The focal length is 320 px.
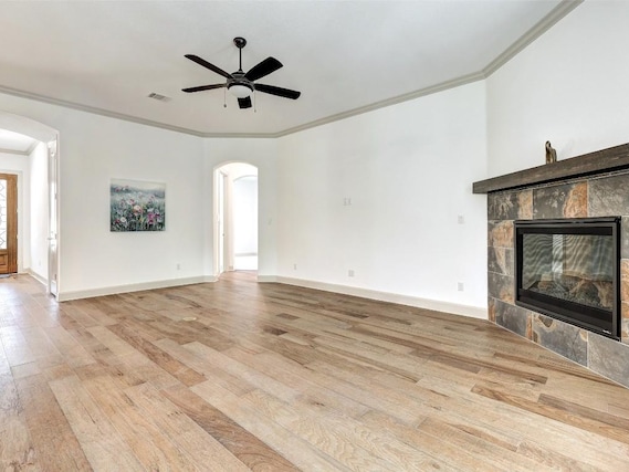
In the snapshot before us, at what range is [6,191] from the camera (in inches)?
305

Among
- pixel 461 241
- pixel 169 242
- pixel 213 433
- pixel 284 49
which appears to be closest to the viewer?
pixel 213 433

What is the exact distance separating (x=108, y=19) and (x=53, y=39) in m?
0.81

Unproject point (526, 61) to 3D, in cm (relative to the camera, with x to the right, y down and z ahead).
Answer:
(219, -180, 326)

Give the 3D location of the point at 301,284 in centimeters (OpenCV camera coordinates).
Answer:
(-26, 94, 611)

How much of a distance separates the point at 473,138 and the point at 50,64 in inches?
205

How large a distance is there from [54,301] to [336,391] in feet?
16.6

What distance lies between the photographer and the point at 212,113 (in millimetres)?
5376

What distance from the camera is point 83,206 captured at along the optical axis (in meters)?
5.17

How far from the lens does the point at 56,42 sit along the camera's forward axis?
10.9ft

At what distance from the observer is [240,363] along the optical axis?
2626mm

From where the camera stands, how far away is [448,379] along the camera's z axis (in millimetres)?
2327

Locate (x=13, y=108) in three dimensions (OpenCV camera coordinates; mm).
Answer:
(-4249, -1796, 4491)

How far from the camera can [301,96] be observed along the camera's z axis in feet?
15.5

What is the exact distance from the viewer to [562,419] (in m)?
1.84

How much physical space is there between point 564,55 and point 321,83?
8.67 ft

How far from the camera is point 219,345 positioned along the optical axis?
9.90 feet

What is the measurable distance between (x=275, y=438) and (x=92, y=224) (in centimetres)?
513

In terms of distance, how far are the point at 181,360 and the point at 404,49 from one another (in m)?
3.82

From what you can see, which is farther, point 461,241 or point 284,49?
point 461,241

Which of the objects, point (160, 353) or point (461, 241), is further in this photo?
point (461, 241)

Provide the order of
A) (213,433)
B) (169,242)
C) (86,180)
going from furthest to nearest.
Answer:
(169,242) > (86,180) > (213,433)

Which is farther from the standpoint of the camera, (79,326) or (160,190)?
(160,190)
